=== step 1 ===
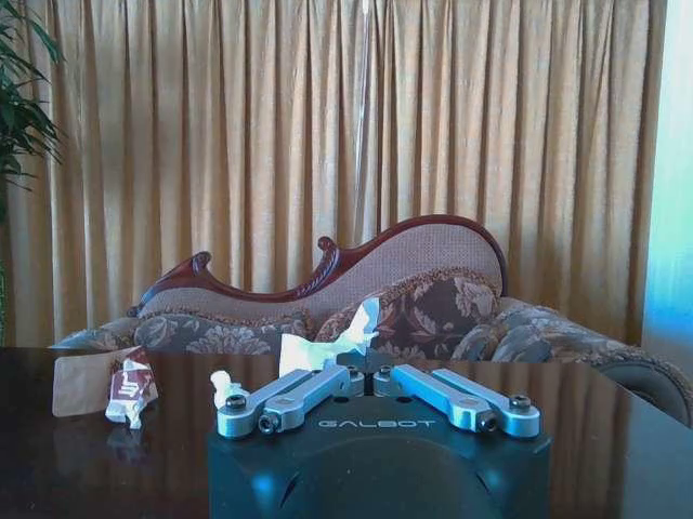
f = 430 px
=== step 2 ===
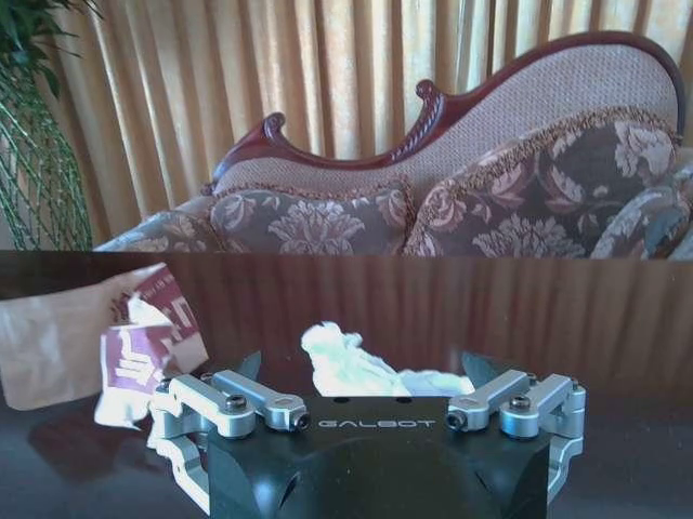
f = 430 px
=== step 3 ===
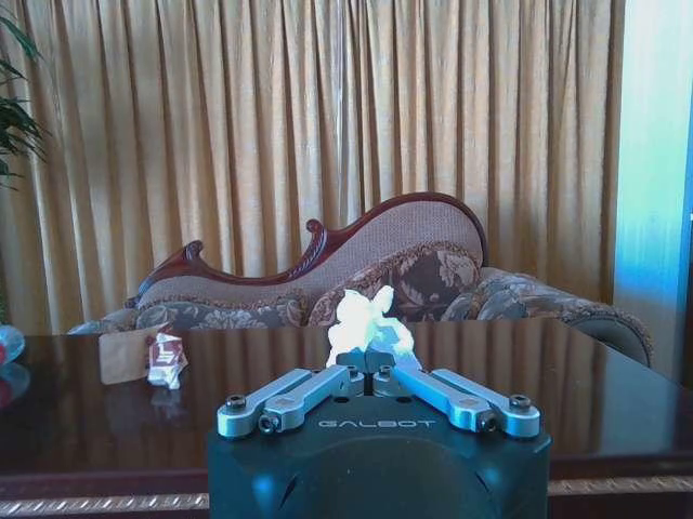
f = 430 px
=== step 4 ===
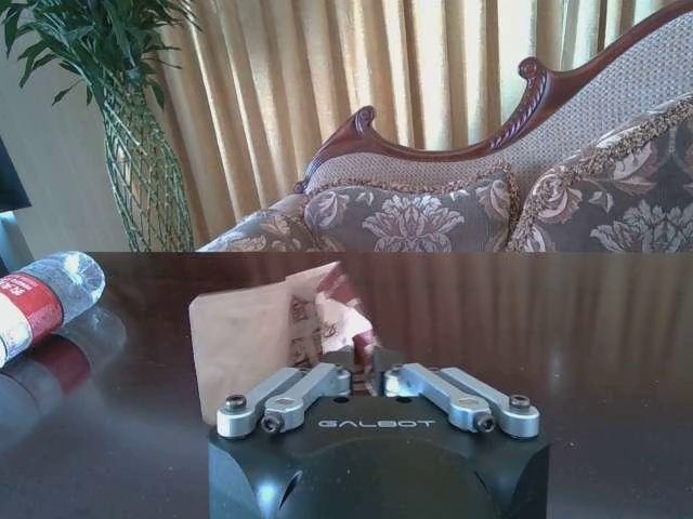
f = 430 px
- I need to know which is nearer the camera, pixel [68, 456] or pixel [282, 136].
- That's pixel [68, 456].
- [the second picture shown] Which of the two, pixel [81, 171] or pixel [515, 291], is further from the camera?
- I think pixel [81, 171].
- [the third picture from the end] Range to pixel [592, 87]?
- That's 1.30 metres.
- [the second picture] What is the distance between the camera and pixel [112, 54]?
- Looks like 2.14 metres.
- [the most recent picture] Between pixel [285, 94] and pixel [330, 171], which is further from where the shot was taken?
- I'd go with pixel [285, 94].
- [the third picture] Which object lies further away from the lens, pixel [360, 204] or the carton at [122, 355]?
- Pixel [360, 204] is further away.
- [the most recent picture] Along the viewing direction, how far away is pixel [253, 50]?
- It's roughly 2.16 metres from the lens.
